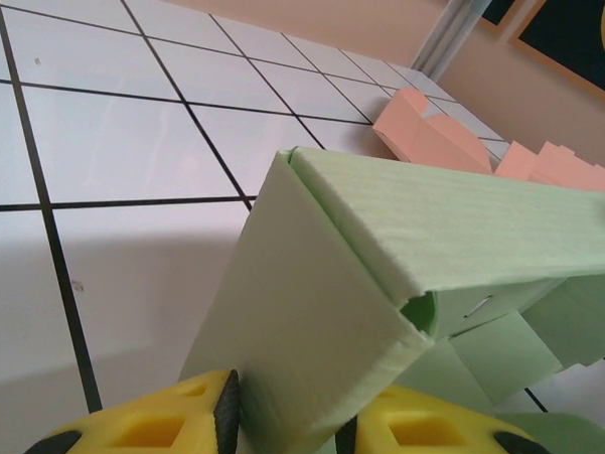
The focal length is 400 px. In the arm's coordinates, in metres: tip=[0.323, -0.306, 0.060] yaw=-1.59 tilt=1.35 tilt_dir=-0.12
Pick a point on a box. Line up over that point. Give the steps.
Box: pixel (385, 231)
Where the gripper would land: (286, 388)
Gap right in the picture ~ -0.006 m (as if seen from straight overhead; perspective puts the point's pixel right of the landing spot)
Gap up in the picture ~ -0.001 m
Picture right, in the arm's axes = (cos(yaw), sin(yaw)) = (cos(-1.59), sin(-1.59)) = (-0.019, -1.000)
Picture up, in the arm's axes = (-sin(yaw), cos(yaw)) = (1.000, -0.019)
Move = gap right * picture right + gap up * picture up = -0.006 * (-0.019, -1.000) + (-0.001) * (1.000, -0.019) = (-0.001, 0.006) m
New position = tip + move = (0.323, -0.306) + (-0.001, 0.006) = (0.322, -0.300) m
Distance to move = sqrt((-0.001)**2 + 0.006**2) = 0.006 m
Lined up already (within 0.02 m)? 0.006 < 0.02, so yes
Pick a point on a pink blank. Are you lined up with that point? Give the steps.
Pink blank: pixel (434, 136)
Where the gripper would land: (286, 388)
Gap right in the picture ~ 0.185 m
Gap up in the picture ~ 0.345 m
Picture right, in the arm's axes = (cos(yaw), sin(yaw)) = (cos(-1.59), sin(-1.59)) = (-0.019, -1.000)
Picture up, in the arm's axes = (-sin(yaw), cos(yaw)) = (1.000, -0.019)
Move = gap right * picture right + gap up * picture up = 0.185 * (-0.019, -1.000) + 0.345 * (1.000, -0.019) = (0.341, -0.192) m
New position = tip + move = (0.323, -0.306) + (0.341, -0.192) = (0.664, -0.498) m
Distance to move = sqrt(0.341**2 + (-0.192)**2) = 0.391 m
Lined up (within 0.02 m)? 0.391 >= 0.02, so no
